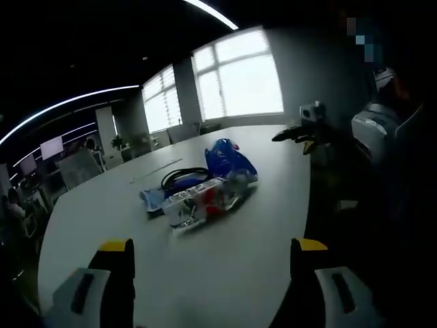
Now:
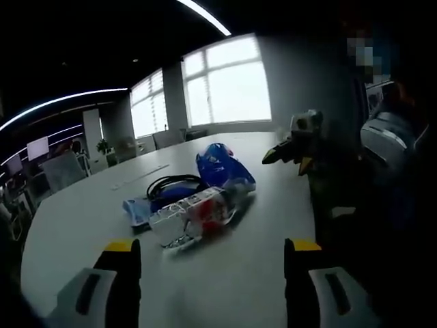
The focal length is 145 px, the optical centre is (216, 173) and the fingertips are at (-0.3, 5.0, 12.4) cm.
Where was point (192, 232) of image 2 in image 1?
[198, 215]
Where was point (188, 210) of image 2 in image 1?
[194, 196]
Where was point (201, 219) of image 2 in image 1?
[205, 204]
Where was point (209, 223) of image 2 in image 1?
[211, 207]
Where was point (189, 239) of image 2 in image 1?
[195, 221]
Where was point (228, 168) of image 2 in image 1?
[232, 161]
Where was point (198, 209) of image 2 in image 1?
[202, 196]
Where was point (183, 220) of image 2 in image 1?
[190, 204]
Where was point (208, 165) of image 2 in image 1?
[215, 158]
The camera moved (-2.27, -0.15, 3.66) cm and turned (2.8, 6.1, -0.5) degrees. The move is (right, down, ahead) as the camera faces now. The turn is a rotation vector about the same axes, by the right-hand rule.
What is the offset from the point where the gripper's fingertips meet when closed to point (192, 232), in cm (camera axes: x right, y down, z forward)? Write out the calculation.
Match in image 1: (198, 215)
Lens distortion: small
Corrected for the turn = (198, 215) rotated by (-2.8, -6.1, 0.5) degrees = (181, 223)
Disparity in x = 181 - 192 = -11 px
Pixels from centre = 181 - 216 = -35 px
Depth = (focal length × move right - pixels from centre × move ahead) / disparity = (145 × (-2.27) - (-35) × 3.66) / (-11) = (-329.15 - (-128.1)) / (-11) = -201.05 / (-11) = 18.3 cm
Right of the camera ≈ -3.2 cm
Down from the camera ≈ 8.0 cm
From the fingertips = (right, down, depth) - fingertips = (-3.2, 8.0, 18.3) - (-0.3, 5.0, 12.4) = (-2.9, 3.0, 5.9) cm
Is that point where the fingertips would close? no
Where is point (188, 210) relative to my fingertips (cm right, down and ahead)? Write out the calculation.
Match in image 1: (194, 196)
Lens distortion: too large to triangulate
Depth ≈ 18.8 cm
Right of the camera = (x - centre x) × depth / focal length = (188 - 216) × 18.8 / 145 = -3.6 cm
Down from the camera = (y - centre y) × depth / focal length = (210 - 173) × 18.8 / 145 = 4.8 cm
From the fingertips = (right, down, depth) - fingertips = (-3.6, 4.8, 18.8) - (-0.3, 5.0, 12.4) = (-3.3, -0.2, 6.4) cm
Is that point where the fingertips would close? no
